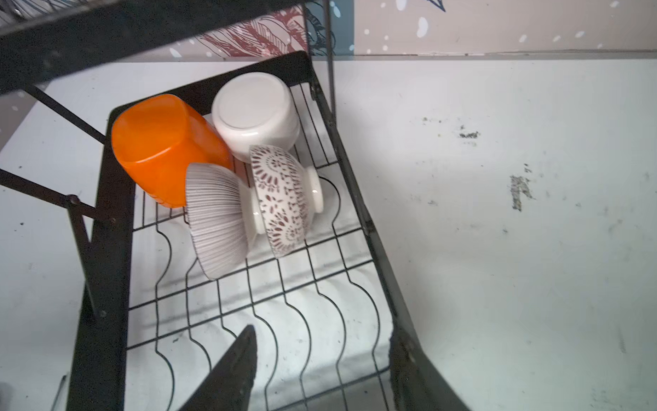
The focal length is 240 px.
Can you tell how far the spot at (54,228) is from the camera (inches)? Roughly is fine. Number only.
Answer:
13
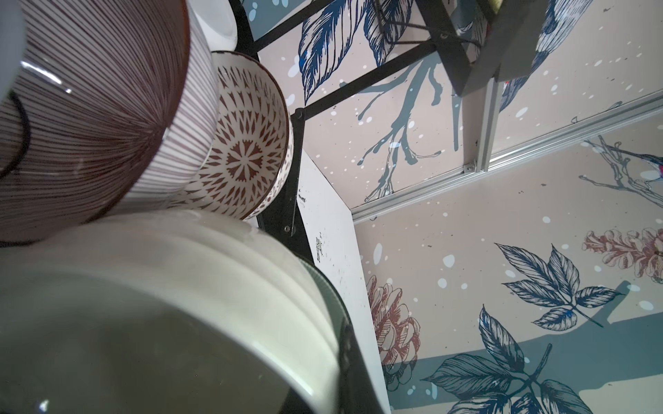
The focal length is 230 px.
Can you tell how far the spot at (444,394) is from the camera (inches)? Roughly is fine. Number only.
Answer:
21
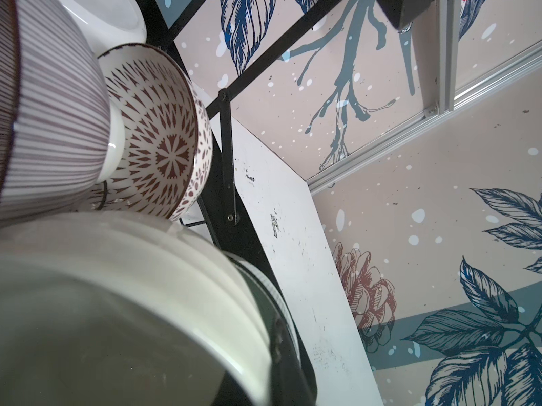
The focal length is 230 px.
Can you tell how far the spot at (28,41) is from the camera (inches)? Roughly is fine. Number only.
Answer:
2
